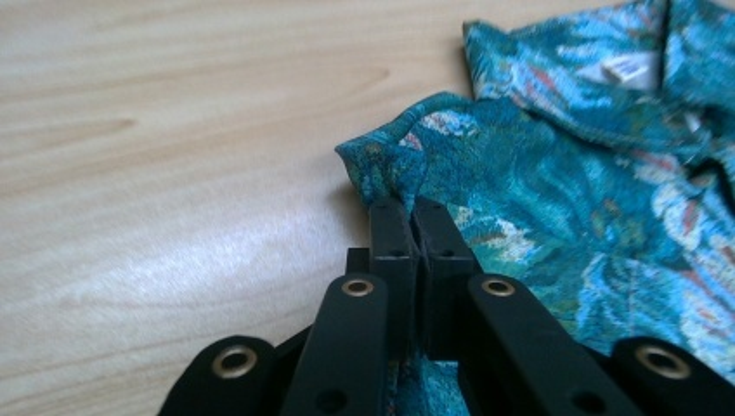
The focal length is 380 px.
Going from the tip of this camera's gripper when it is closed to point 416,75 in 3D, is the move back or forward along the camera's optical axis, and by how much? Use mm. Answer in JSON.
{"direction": "forward", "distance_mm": 48}

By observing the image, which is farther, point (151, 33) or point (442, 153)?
point (151, 33)

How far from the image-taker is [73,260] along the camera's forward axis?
0.11 m

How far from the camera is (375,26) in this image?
0.559 feet

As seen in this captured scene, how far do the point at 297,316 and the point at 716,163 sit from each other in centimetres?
17.6

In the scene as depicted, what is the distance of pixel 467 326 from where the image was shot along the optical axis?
0.237 ft

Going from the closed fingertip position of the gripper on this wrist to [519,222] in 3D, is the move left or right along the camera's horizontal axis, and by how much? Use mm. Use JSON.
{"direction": "right", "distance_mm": 38}

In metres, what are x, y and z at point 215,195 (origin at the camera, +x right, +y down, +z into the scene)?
(-0.050, -0.005, 0.124)

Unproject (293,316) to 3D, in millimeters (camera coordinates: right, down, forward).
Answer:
(-22, 32, 112)

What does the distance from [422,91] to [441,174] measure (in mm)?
54

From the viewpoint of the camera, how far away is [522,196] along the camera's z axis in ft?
0.45

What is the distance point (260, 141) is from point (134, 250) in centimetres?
5.4

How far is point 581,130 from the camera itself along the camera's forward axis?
147 mm

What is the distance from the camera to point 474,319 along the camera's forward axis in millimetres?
68

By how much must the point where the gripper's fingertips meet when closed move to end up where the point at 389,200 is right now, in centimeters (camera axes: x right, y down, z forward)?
(-0.4, -1.0, -0.8)

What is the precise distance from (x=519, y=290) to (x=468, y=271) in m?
0.01

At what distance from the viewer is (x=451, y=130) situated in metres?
0.13

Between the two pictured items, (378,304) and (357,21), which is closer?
(378,304)

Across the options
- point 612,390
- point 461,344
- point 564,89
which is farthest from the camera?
point 564,89

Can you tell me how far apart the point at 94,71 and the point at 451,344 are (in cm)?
15.4

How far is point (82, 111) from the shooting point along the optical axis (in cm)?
13.0

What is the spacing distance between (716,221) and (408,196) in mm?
133

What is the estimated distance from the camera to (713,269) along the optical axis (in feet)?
0.45

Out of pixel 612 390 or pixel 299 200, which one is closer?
pixel 612 390

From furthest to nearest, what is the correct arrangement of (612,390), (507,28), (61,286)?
(507,28) → (61,286) → (612,390)

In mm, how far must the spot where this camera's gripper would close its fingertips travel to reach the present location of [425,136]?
35

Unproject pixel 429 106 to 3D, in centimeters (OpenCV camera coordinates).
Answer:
(2.2, -3.7, 13.5)
